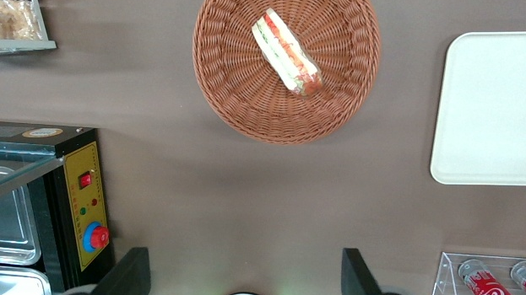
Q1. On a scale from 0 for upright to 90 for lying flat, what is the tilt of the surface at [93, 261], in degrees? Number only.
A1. 1

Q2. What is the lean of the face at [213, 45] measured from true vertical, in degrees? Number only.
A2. 32

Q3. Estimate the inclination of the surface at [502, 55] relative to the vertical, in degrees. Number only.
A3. 90

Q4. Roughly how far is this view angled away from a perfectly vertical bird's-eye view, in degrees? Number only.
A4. 19

